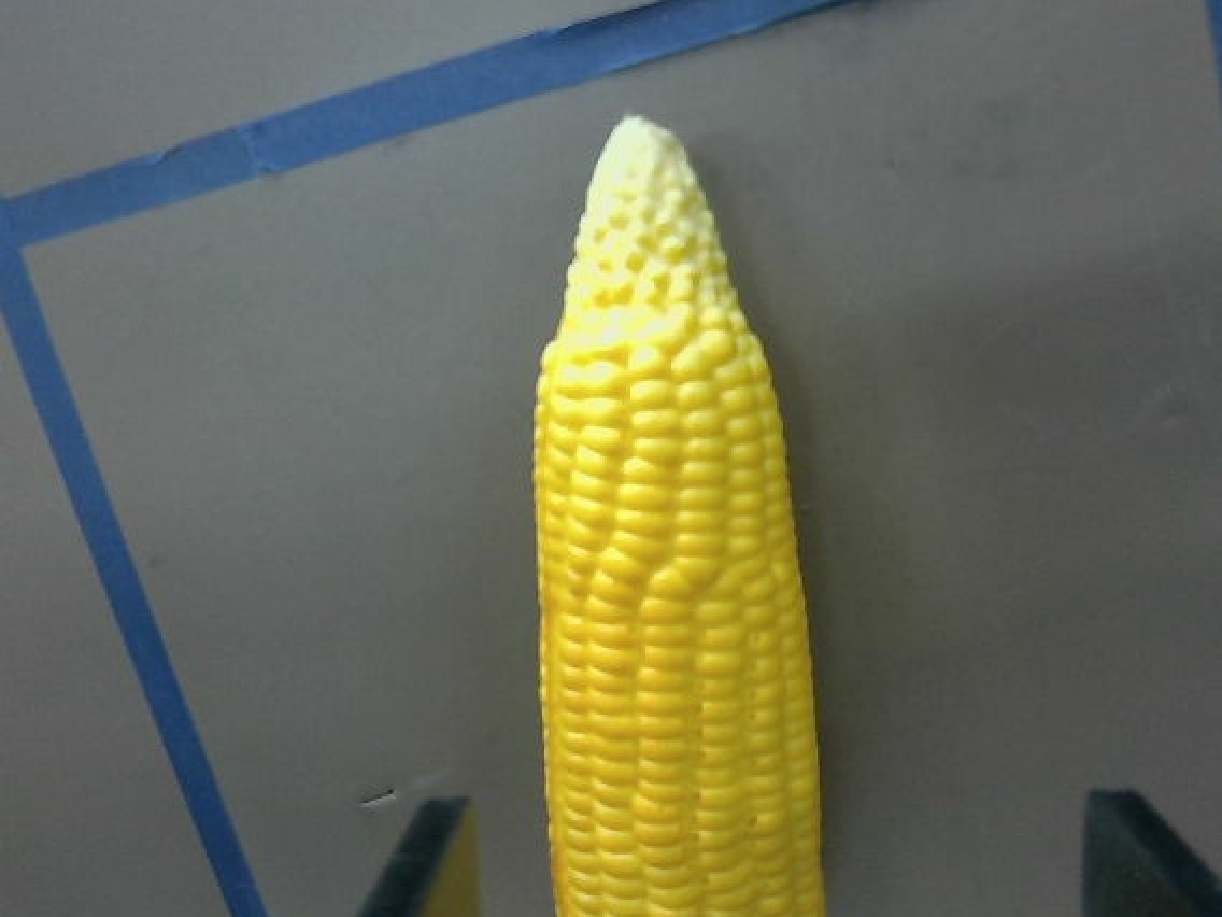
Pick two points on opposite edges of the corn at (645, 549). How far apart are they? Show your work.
Actual size ≈ 4.2 cm
Endpoints: (539, 556), (794, 541)
Size in the image = √((794 − 539)² + (556 − 541)²) = 255 px
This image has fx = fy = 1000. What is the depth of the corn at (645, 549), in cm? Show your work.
Depth = focal length × actual size / size in the image = 1000 × 4.2 / 255 = 16.5 cm
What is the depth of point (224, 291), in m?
0.199
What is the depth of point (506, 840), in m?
0.220
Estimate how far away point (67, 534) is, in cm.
22.0
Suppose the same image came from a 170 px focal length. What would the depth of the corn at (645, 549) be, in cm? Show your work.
Depth = focal length × actual size / size in the image = 170 × 4.2 / 255 = 2.8 cm
